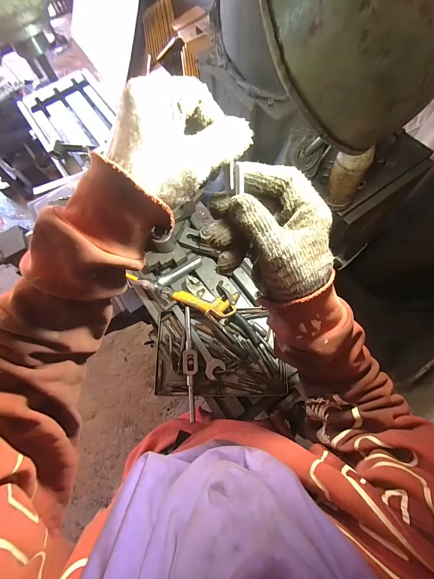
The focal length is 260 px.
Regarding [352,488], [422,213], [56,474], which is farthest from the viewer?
[422,213]

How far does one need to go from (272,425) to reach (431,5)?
480mm

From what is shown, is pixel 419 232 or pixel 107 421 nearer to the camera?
pixel 419 232

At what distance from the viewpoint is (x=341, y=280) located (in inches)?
54.34

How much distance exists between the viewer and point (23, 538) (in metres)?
0.202

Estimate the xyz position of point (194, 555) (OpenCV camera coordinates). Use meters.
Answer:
(-0.014, 0.167, 0.166)

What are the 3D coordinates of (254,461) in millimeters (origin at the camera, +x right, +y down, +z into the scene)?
(39, 182, 279)

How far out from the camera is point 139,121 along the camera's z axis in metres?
0.187

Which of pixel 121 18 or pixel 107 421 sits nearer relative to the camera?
pixel 107 421

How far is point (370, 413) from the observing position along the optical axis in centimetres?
29.5

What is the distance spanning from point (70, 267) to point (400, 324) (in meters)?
1.310

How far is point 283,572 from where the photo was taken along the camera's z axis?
150 mm

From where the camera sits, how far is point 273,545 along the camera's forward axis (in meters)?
0.164

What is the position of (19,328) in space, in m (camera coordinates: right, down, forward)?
(-0.150, 0.030, 0.200)

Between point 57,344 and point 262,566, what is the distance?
206 millimetres

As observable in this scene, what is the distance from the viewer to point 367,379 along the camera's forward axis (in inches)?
11.75

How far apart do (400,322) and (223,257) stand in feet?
3.879

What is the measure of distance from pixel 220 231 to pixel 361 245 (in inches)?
27.20

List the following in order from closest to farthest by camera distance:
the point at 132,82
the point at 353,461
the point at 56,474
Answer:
1. the point at 132,82
2. the point at 56,474
3. the point at 353,461

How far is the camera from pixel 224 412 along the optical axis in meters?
0.492

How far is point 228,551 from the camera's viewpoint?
0.177 metres

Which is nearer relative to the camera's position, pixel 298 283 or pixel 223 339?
pixel 298 283

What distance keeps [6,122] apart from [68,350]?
2.039 metres
